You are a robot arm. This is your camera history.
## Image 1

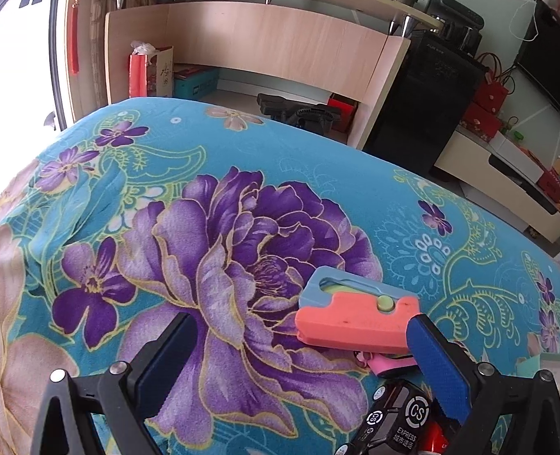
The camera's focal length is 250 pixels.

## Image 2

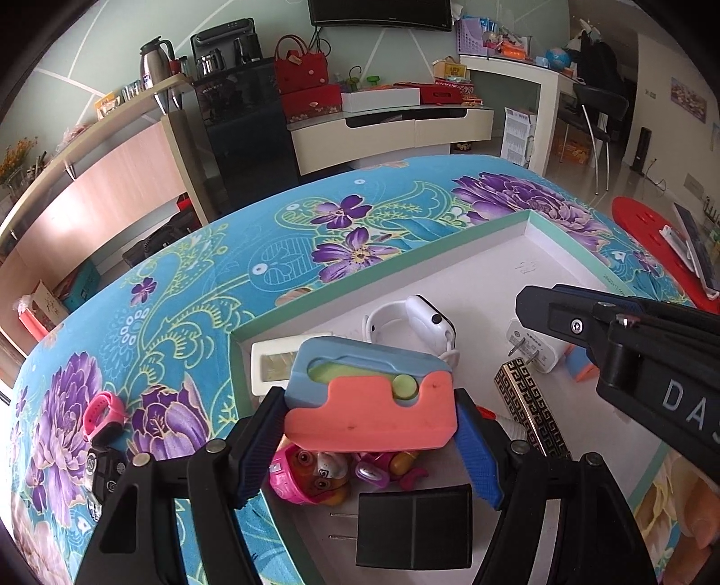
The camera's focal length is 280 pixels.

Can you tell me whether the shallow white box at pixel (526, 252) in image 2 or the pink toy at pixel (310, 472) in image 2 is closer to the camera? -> pink toy
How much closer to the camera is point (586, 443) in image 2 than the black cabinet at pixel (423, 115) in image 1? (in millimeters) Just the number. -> 789
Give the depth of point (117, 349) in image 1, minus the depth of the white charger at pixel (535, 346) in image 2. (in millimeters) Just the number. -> -38
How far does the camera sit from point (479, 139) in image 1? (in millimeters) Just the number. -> 972
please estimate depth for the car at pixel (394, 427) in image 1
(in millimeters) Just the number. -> 84
